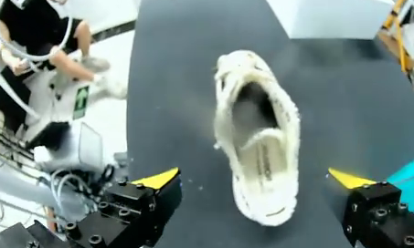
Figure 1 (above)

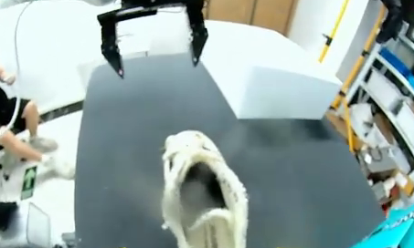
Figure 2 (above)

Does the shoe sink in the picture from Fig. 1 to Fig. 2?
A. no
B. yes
B. yes
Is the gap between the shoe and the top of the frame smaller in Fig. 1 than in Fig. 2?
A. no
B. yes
B. yes
